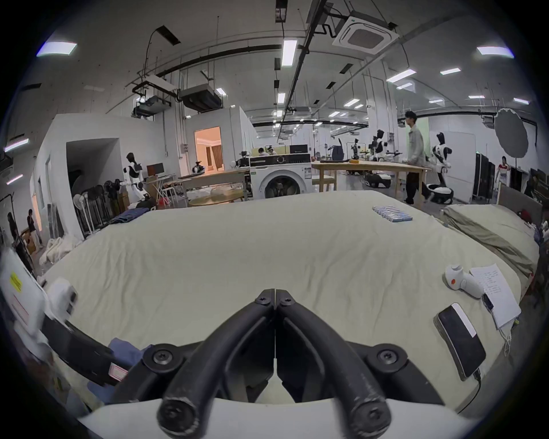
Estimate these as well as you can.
Please give distance of the surface at (x=219, y=239) from the surface at (x=401, y=271). Reply in plain English.
=> The direct distance between the surface at (x=219, y=239) and the surface at (x=401, y=271) works out to 0.57 m.
How far into the scene is the surface at (x=218, y=130), counting from the camera? Reply in plain English.
=> The surface at (x=218, y=130) lies at roughly 5.74 m from the camera.
Do you think the surface at (x=304, y=81) or the surface at (x=301, y=176) is closer to the camera? Reply in plain English.
=> For the surface at (x=304, y=81) versus the surface at (x=301, y=176), closer to the camera is the surface at (x=301, y=176).
How far are the surface at (x=311, y=103) and the surface at (x=303, y=155) from each other? Reply in plain English.
=> The estimated distance from the surface at (x=303, y=155) to the surface at (x=311, y=103) is 8.54 m.
I'd like the distance from the camera to the surface at (x=401, y=271). Reply in plain English.
=> The distance from the camera to the surface at (x=401, y=271) is 0.31 m.
Please report the distance between the lens and the surface at (x=219, y=239). Reply in plain English.
=> The distance between the lens and the surface at (x=219, y=239) is 0.56 m.
How far is the surface at (x=303, y=155) from where the picture was taken? Reply in plain English.
=> In this image, the depth of the surface at (x=303, y=155) is roughly 1.45 m.
